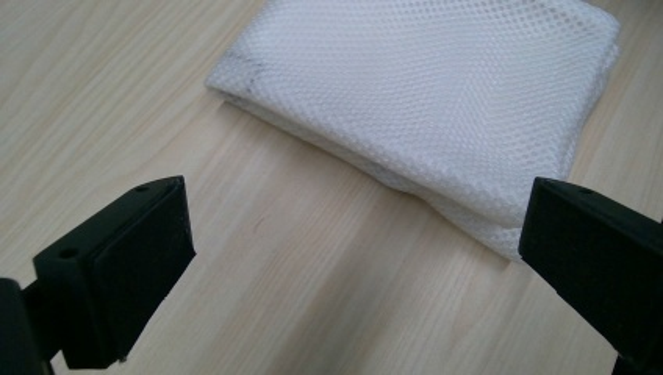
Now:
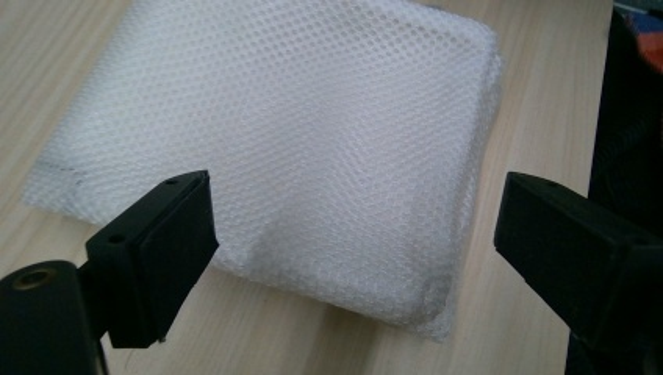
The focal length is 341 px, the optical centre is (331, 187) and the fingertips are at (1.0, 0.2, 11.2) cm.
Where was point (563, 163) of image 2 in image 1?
[654, 154]
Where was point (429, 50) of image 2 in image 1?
[555, 30]
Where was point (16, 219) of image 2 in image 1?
[182, 103]
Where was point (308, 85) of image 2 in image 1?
[446, 39]
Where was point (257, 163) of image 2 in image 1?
[398, 88]
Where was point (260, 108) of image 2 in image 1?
[404, 48]
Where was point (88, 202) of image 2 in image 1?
[262, 88]
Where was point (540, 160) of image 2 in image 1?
[632, 147]
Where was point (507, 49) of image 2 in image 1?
[621, 43]
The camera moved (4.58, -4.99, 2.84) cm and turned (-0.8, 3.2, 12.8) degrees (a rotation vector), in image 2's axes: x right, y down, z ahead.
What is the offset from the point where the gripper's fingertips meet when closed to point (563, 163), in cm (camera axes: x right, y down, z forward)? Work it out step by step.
Same point in image 1: (654, 154)
Lens distortion: small
Without the rotation = (654, 154) rotated by (0.8, -3.2, -12.8) degrees = (606, 85)
Parallax in y = 85 − 163 = -78 px
Pixels from centre = 85 − 187 = -102 px
Depth = (focal length × move down − pixels from centre × move ahead) ÷ parallax = (341 × (-4.99) − (-102) × 2.84) ÷ (-78) = (-1701.59 − (-289.68)) ÷ (-78) = -1411.91 ÷ (-78) = 18.1 cm
Right of the camera ≈ 12.5 cm
Down from the camera ≈ -1.3 cm
From the fingertips = (right, down, depth) − fingertips = (12.5, -1.3, 18.1) − (1.0, 0.2, 11.2) = (11.5, -1.5, 6.9) cm
Between the fingers? no
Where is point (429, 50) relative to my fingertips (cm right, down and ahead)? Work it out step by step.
Same point in image 1: (555, 30)
Lens distortion: small
Without the rotation = (555, 30) rotated by (0.8, -3.2, -12.8) degrees = (491, -13)
Parallax in y = -13 − 50 = -63 px
Pixels from centre = -13 − 187 = -200 px
Depth = (focal length × move down − pixels from centre × move ahead) ÷ parallax = (341 × (-4.99) − (-200) × 2.84) ÷ (-63) = (-1701.59 − (-568)) ÷ (-63) = -1133.59 ÷ (-63) = 18.0 cm
Right of the camera = (x − centre x) × depth ÷ focal length = (429 − 331) × 18.0 ÷ 341 = 5.2 cm
Down from the camera = (y − centre y) × depth ÷ focal length = (50 − 187) × 18.0 ÷ 341 = -7.2 cm
From the fingertips = (right, down, depth) − fingertips = (5.2, -7.2, 18.0) − (1.0, 0.2, 11.2) = (4.2, -7.4, 6.8) cm
Between the fingers? no
